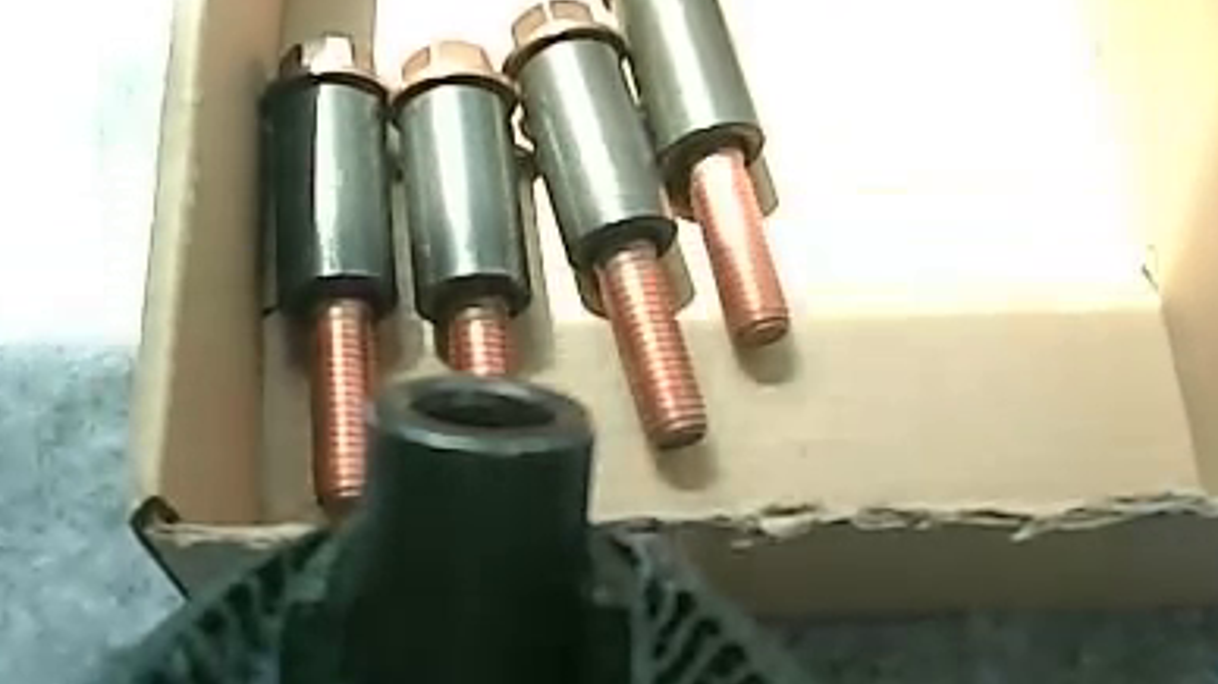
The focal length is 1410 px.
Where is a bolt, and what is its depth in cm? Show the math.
Location: (585, 130)
Edge pixels: (562, 239), (664, 210)
Span in pixels = sqrt((664 - 562)^2 + (239 - 210)^2) = 106 px
True span ≈ 1.6 cm
Depth = focal length * true span / span in pixels = 1410 * 1.6 / 106 = 21.3 cm
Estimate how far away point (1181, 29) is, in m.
0.219
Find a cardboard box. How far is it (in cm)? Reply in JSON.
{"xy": [1115, 356], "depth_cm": 22.0}
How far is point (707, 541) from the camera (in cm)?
16.0
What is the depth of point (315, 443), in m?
0.203
